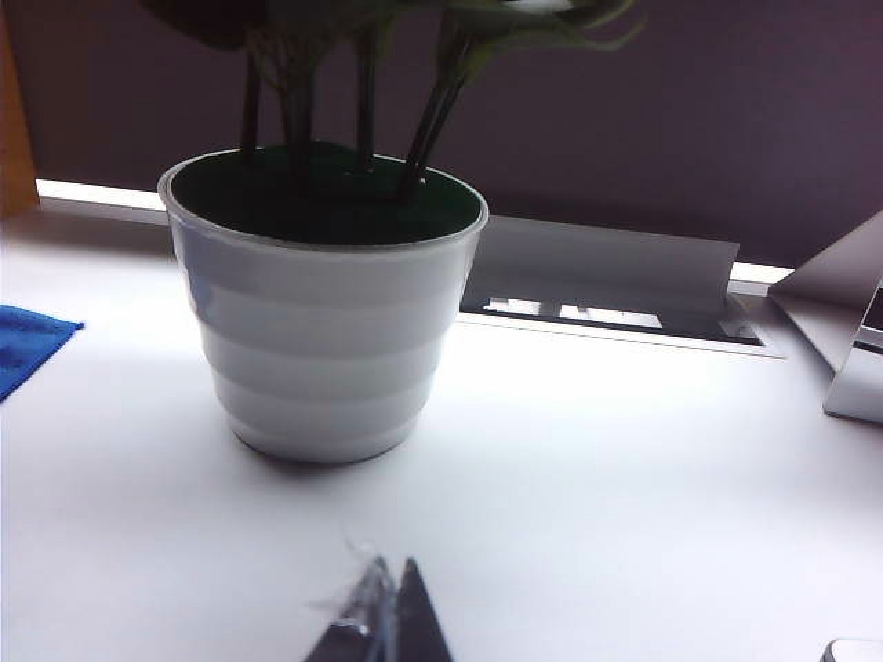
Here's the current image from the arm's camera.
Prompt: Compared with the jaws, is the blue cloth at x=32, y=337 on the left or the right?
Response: From what I can see, left.

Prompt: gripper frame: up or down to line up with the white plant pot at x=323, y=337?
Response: Go down.

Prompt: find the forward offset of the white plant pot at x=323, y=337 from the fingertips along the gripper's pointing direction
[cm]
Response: 18.5 cm in the pointing direction.

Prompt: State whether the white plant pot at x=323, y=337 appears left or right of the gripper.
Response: Left!

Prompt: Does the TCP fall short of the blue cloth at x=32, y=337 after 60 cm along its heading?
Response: no

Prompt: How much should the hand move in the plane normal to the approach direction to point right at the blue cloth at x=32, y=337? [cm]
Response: The gripper should go 27.1 cm to the left and 12.4 cm down.

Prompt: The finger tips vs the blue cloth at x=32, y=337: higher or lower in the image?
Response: In the image, the finger tips appear lower than the blue cloth at x=32, y=337.

